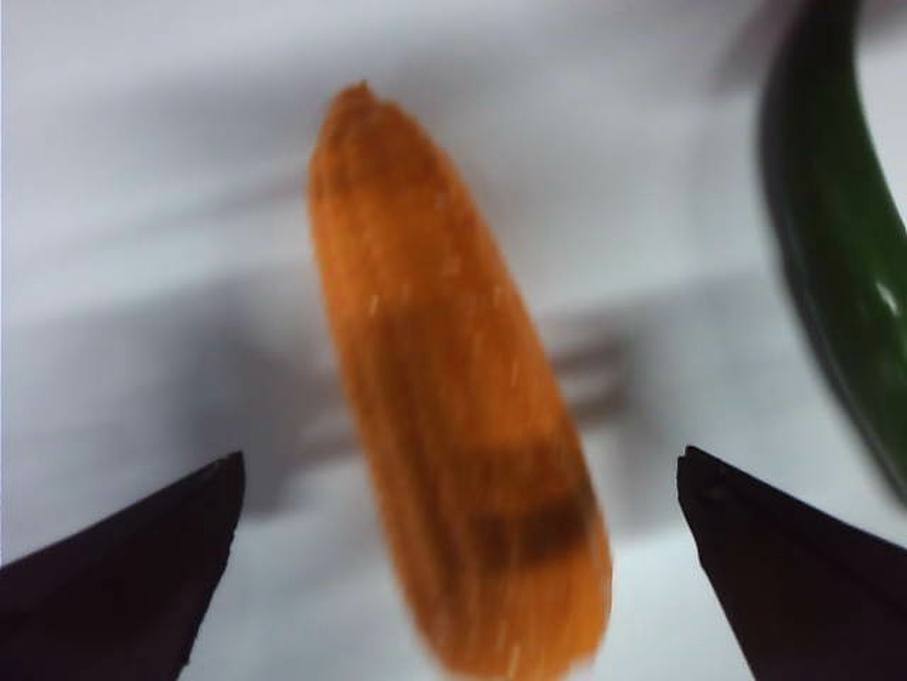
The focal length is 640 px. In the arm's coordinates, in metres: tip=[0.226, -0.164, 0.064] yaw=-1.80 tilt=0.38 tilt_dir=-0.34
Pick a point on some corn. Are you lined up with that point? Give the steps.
Corn: pixel (455, 426)
Where the gripper would land: (463, 471)
Offset right in the image ≈ -0.002 m
Offset up in the image ≈ 0.010 m
Image right, in the arm's axes = (cos(yaw), sin(yaw)) = (cos(-1.80), sin(-1.80)) = (-0.227, -0.974)
Image up, in the arm's axes = (-sin(yaw), cos(yaw)) = (0.974, -0.227)
Move = offset right × image right + offset up × image up = -0.002 × (-0.227, -0.974) + 0.010 × (0.974, -0.227) = (0.010, 0.000) m
New position = tip + move = (0.226, -0.164) + (0.010, 0.000) = (0.236, -0.164) m
Distance to move = √(0.010² + 0.000²) = 0.010 m
Lined up (within 0.02 m)? 0.010 < 0.02, so yes
